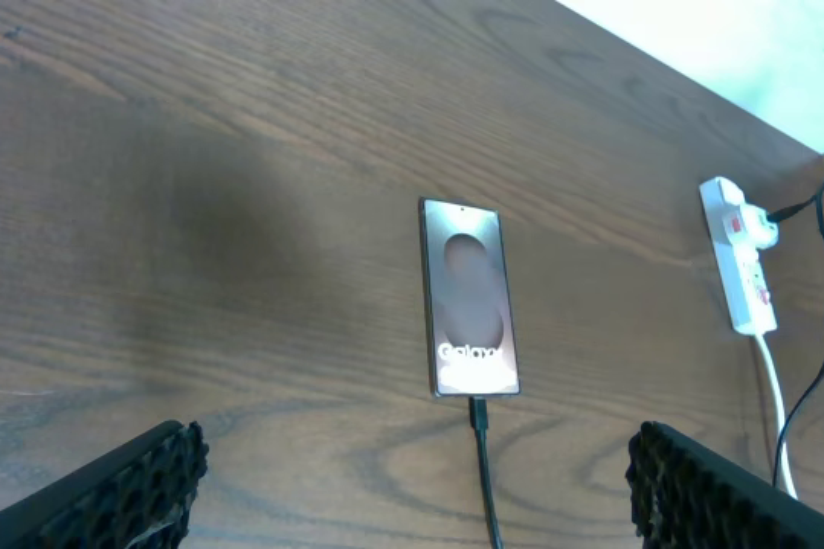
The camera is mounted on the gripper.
Input: Claim one: the phone @ <463, 253> sits left of the white adapter @ <743, 234>. Claim two: the phone @ <463, 253> sits right of the white adapter @ <743, 234>. Which claim is true, the first claim or the second claim?
a: the first claim
b: the second claim
Output: a
Input: Which way, rightward or leftward in the camera's view, must the phone @ <463, 253> be slid to knock into the white adapter @ <743, 234>?
a: rightward
b: leftward
Output: a
